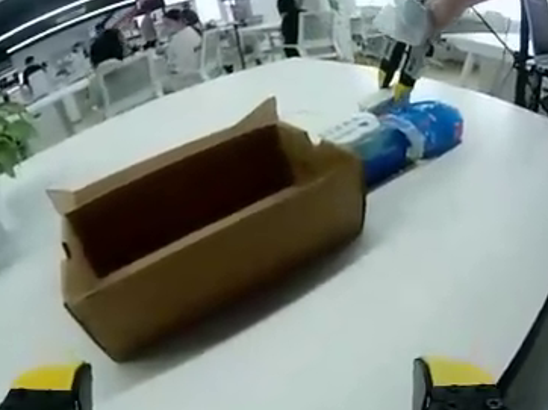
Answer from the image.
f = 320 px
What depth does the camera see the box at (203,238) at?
Its depth is about 23 centimeters.
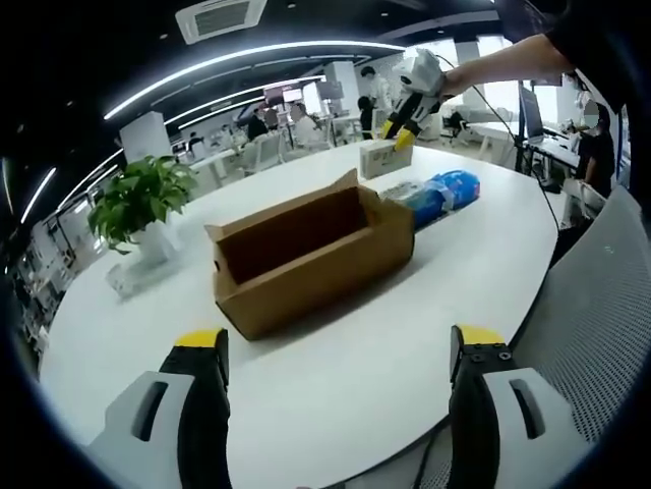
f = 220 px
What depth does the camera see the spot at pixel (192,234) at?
Its depth is about 59 centimeters.
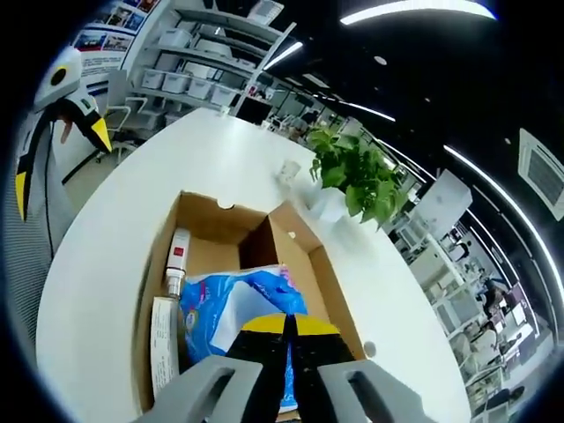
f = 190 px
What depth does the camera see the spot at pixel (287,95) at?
Its depth is about 523 centimeters.
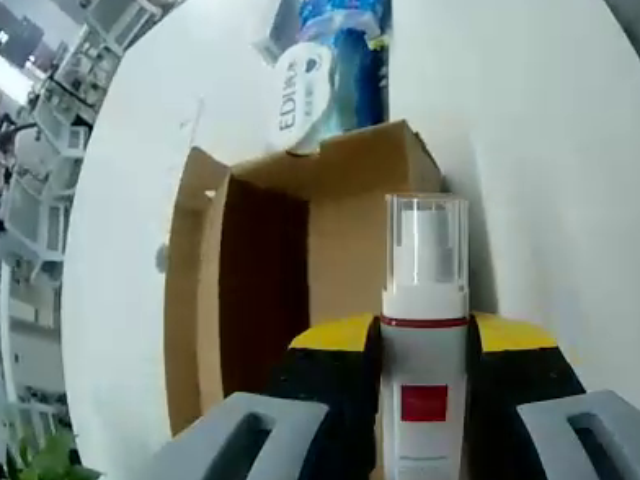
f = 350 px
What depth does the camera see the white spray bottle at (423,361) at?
Its depth is about 10 centimeters.
